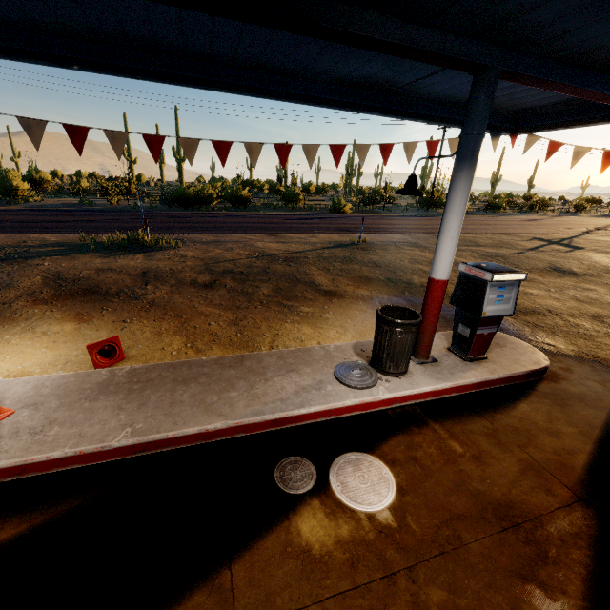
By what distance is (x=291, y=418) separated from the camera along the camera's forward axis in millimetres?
3668

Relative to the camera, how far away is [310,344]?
18.4ft

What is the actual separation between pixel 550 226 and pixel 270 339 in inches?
1046

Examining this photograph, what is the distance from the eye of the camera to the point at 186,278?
8.08 m

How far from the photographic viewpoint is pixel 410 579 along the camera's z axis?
2.33 metres

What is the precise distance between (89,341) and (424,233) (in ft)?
53.3

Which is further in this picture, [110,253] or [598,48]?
[110,253]

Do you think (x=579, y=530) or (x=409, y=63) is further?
(x=409, y=63)

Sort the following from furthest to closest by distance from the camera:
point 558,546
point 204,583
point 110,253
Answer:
point 110,253, point 558,546, point 204,583

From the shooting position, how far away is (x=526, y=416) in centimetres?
414

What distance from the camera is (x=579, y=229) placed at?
22.1 meters

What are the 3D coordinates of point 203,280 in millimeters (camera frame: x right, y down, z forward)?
(-2681, -642, 8055)

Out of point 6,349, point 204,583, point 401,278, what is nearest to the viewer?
point 204,583

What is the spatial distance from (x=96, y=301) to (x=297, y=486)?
5.90m

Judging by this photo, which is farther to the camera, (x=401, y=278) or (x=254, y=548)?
(x=401, y=278)

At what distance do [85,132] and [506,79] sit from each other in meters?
5.72

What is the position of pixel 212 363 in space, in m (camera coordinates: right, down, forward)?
(-1.37, 0.86, 4.49)

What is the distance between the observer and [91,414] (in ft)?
11.2

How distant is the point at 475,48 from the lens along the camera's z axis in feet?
10.8

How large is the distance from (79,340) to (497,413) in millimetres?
6554

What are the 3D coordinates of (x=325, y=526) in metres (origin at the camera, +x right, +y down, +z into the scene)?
(0.18, 1.93, 2.65)

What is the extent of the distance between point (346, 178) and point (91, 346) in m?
53.5

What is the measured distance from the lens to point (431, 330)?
4703 mm
